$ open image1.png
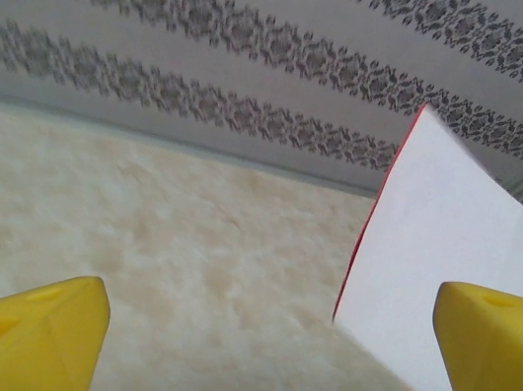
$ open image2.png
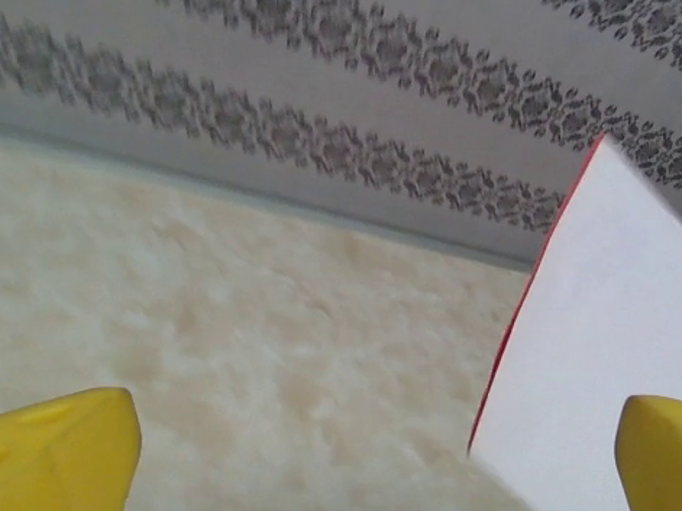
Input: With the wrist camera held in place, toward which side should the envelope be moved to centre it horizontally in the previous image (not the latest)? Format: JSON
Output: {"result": "left"}
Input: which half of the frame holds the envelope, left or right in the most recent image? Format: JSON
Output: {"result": "right"}
